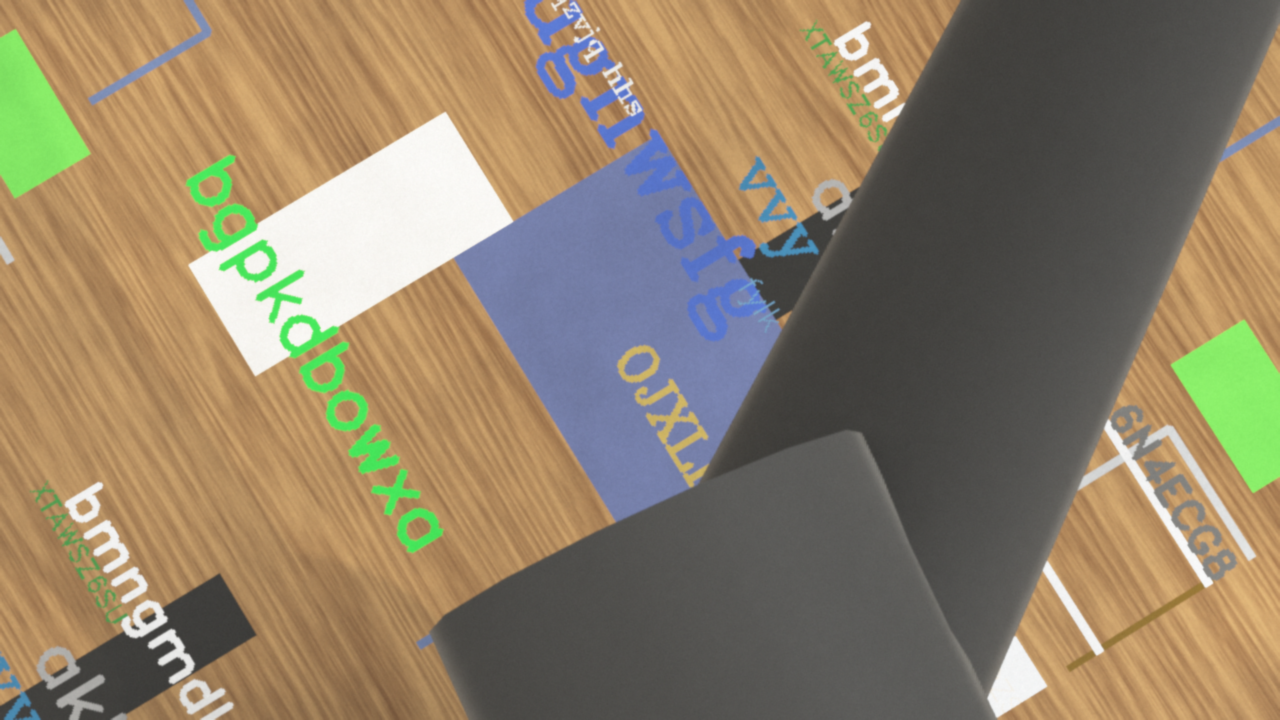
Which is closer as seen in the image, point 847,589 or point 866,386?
point 847,589

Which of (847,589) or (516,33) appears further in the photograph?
(516,33)

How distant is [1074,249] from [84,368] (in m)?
0.362

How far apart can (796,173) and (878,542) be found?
378 millimetres

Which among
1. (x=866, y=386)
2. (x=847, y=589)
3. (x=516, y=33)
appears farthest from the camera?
(x=516, y=33)

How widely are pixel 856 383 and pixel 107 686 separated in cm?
36.3

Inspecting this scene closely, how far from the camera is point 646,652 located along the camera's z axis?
39.9cm

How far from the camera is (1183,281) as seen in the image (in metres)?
0.783

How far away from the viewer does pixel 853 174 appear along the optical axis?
78.6 centimetres

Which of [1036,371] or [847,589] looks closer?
[847,589]

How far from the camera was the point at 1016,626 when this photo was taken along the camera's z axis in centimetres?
44.8

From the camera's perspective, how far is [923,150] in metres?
0.480

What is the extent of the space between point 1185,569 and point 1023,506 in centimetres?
33.9

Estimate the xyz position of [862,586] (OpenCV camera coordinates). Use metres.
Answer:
(0.026, 0.027, 0.407)

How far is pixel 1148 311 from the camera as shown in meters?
0.485

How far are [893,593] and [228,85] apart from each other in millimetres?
407

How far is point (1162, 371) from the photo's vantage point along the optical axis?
0.779 meters

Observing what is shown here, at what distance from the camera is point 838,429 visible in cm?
43.7

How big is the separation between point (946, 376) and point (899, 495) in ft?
0.073

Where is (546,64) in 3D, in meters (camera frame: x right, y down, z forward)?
(-0.022, -0.068, 0.789)

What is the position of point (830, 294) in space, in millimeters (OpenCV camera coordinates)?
(26, -9, 462)

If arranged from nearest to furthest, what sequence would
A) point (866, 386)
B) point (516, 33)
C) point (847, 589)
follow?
point (847, 589) → point (866, 386) → point (516, 33)

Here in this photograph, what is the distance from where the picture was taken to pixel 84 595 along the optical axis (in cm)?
77.0
